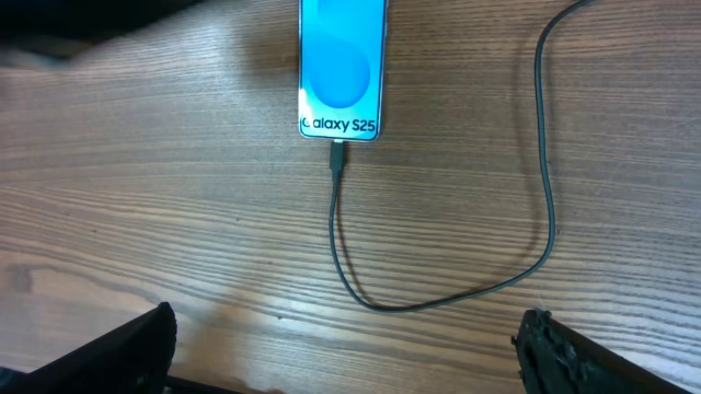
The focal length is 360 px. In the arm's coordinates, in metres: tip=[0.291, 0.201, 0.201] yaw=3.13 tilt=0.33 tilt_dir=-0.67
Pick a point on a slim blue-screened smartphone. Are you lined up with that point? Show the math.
Slim blue-screened smartphone: pixel (342, 23)
Spot straight below the gripper: (416, 183)
Error right in the picture ≈ -0.061 m
Error up in the picture ≈ 0.124 m
Picture right, in the arm's axes = (cos(yaw), sin(yaw)) = (cos(3.13), sin(3.13)) = (-1.000, 0.012)
Picture up, in the arm's axes = (-sin(yaw), cos(yaw)) = (-0.012, -1.000)
Move = error right · picture right + error up · picture up = -0.061 · (-1.000, 0.012) + 0.124 · (-0.012, -1.000) = (0.060, -0.125) m
Goal = tip + move = (0.291, 0.201) + (0.060, -0.125) = (0.351, 0.076) m
Length of the move = √(0.060² + (-0.125)²) = 0.139 m
Lined up (within 0.02 m)? 0.139 ≥ 0.02, so no
